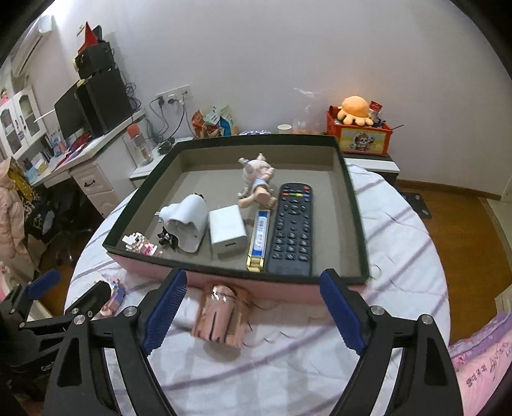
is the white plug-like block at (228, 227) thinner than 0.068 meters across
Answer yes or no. yes
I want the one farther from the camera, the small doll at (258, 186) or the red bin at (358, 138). the red bin
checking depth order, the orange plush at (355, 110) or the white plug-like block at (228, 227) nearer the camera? the white plug-like block
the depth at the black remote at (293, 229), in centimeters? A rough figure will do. about 21 centimeters
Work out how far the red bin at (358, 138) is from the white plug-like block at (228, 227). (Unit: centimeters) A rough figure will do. about 91 centimeters
